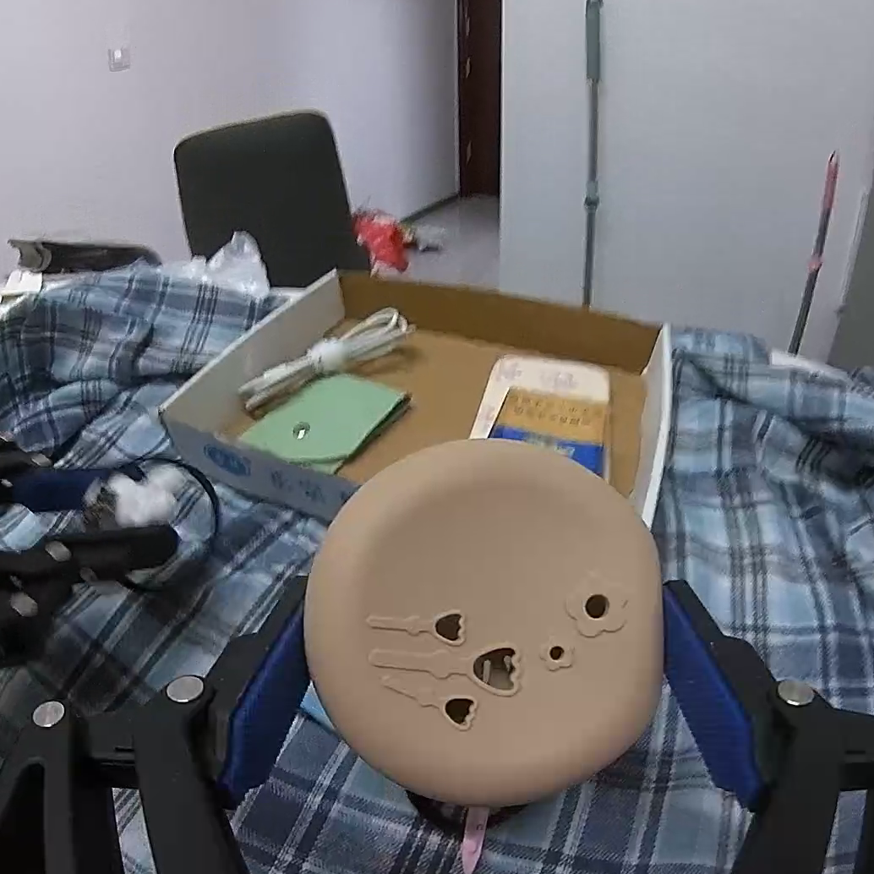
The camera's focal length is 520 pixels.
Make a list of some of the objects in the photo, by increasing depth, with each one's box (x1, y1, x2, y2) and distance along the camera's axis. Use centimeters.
1. blue and yellow packet: [489, 389, 609, 478], 23.9 cm
2. green cloth: [240, 374, 407, 473], 27.5 cm
3. white cable: [238, 308, 415, 412], 31.9 cm
4. cardboard box: [161, 273, 671, 525], 33.0 cm
5. clear plastic bag: [165, 232, 271, 300], 42.8 cm
6. black chair: [174, 112, 369, 287], 89.3 cm
7. red plastic bag: [354, 211, 408, 273], 228.1 cm

